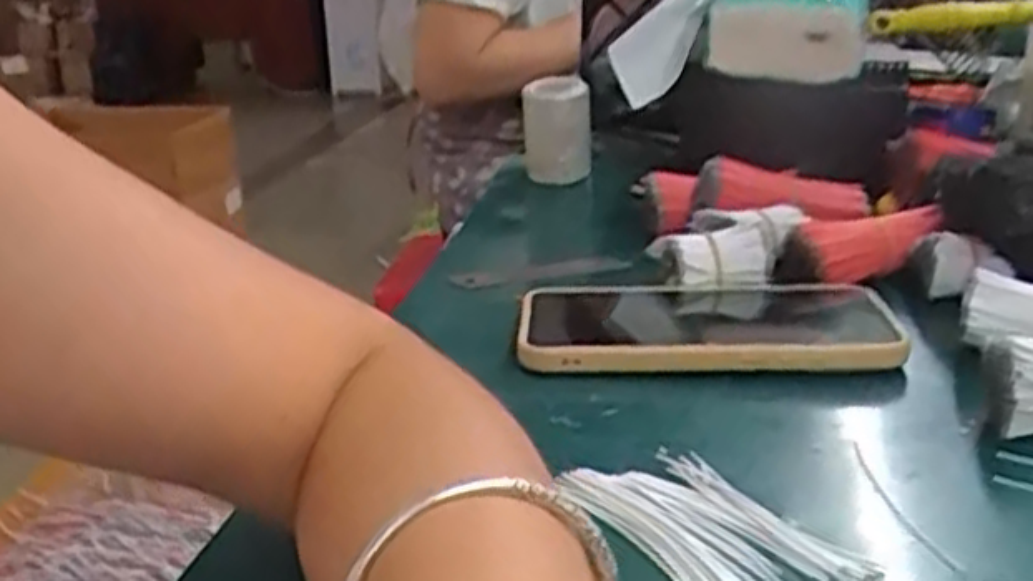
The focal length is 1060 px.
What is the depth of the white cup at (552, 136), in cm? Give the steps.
Opposite edges: (555, 76), (558, 185)
True size ~ 7.5 cm
Apparent size = sqrt((558 - 555)**2 + (185 - 76)**2) = 109 px
Depth = focal length * true size / apparent size = 1060 * 7.5 / 109 = 72.9 cm
